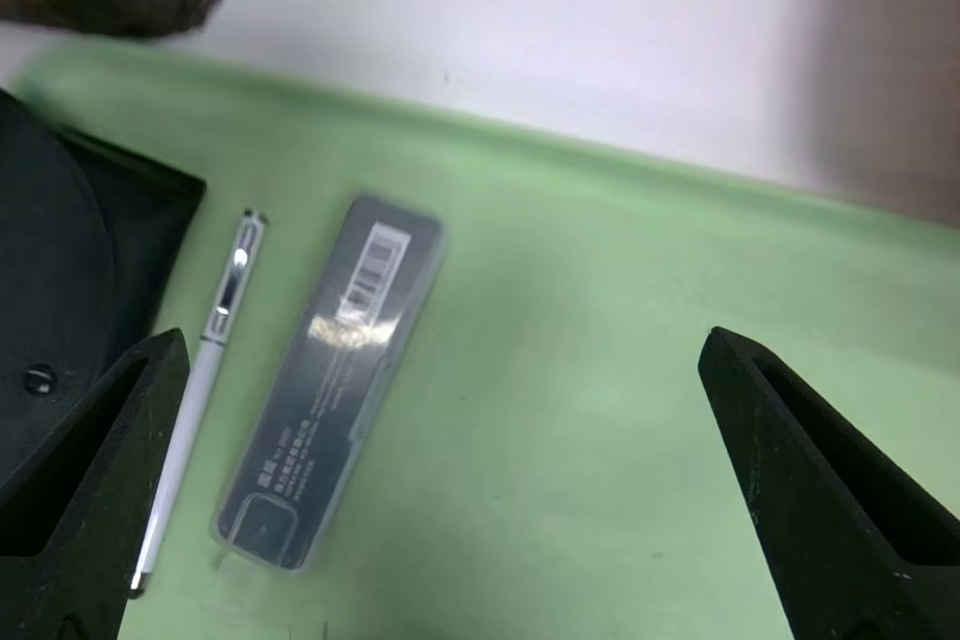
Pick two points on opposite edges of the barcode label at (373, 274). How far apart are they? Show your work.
Physical span ≈ 3.5 cm
Opposite edges: (352, 324), (393, 228)
Span in the image = √((393 − 352)² + (324 − 228)²) = 104 px
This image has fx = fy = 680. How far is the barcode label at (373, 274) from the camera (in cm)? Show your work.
Distance from the camera = focal length × physical span ÷ span in the image = 680 × 3.5 ÷ 104 = 22.9 cm
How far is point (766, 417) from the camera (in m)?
0.104
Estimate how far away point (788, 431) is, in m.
0.098
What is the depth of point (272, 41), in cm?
25.5
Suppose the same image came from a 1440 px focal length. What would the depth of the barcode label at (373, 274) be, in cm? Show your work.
Distance from the camera = focal length × physical span ÷ span in the image = 1440 × 3.5 ÷ 104 = 48.5 cm
